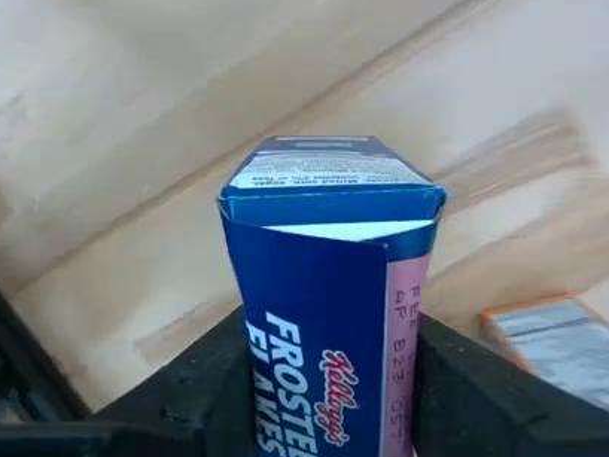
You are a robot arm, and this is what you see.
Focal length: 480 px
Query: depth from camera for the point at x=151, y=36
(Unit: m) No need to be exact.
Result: 0.21
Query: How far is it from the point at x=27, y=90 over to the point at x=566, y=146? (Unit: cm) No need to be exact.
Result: 25
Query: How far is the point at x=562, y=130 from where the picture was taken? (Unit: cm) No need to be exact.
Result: 22
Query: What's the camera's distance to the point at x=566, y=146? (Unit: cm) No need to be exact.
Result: 22
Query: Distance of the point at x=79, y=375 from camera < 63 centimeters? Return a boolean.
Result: true
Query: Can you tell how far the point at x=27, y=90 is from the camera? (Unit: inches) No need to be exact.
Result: 9
